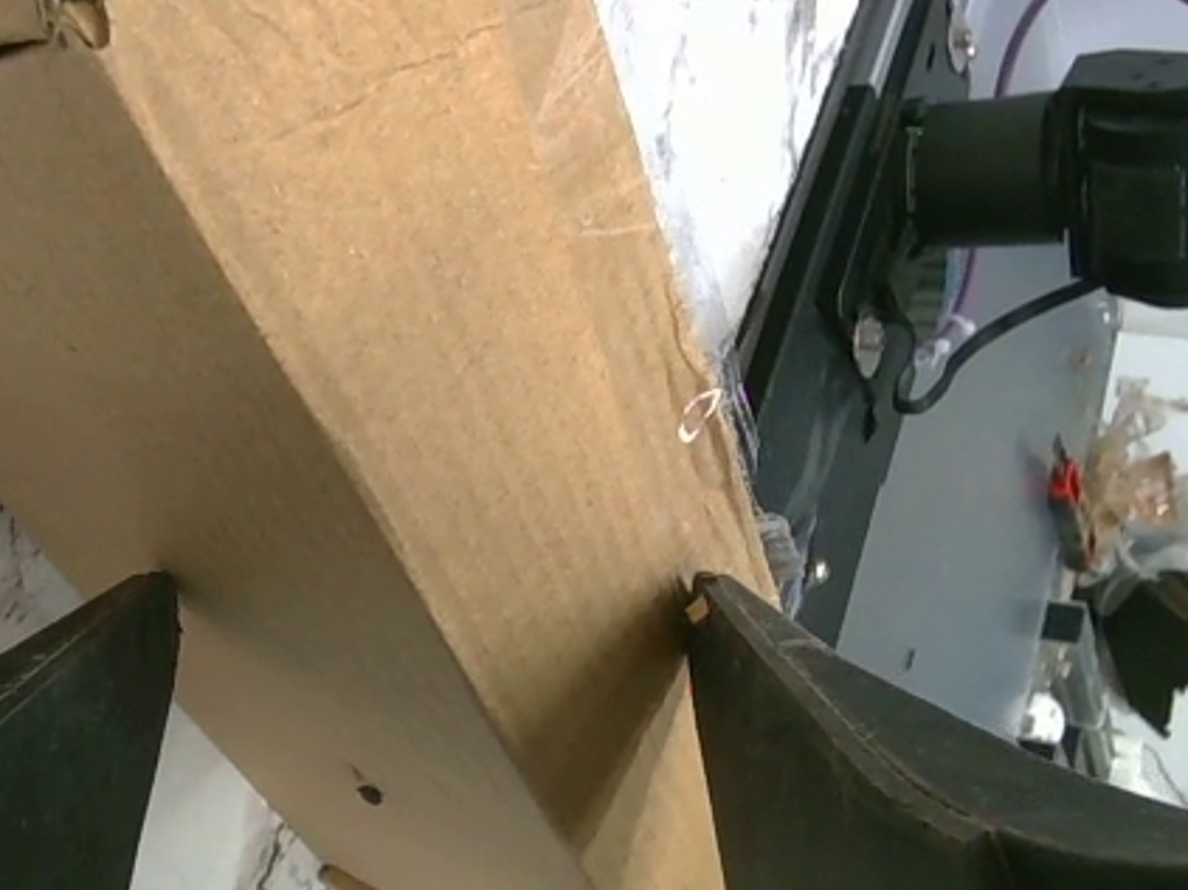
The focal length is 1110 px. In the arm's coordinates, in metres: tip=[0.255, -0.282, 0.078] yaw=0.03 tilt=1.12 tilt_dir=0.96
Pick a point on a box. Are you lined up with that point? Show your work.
Box: pixel (218, 178)
Spot straight below the gripper: (425, 600)
Error right in the picture ≈ -0.054 m
Error up in the picture ≈ 0.045 m
Picture right, in the arm's axes = (cos(yaw), sin(yaw)) = (cos(0.03), sin(0.03)) = (1.000, 0.030)
Picture up, in the arm's axes = (-sin(yaw), cos(yaw)) = (-0.030, 1.000)
Move = error right * picture right + error up * picture up = -0.054 * (1.000, 0.030) + 0.045 * (-0.030, 1.000) = (-0.055, 0.043) m
Target = tip + move = (0.255, -0.282) + (-0.055, 0.043) = (0.200, -0.239) m
Distance to move = sqrt((-0.055)^2 + 0.043^2) = 0.070 m
Lined up (within 0.02 m)? 0.070 >= 0.02, so no
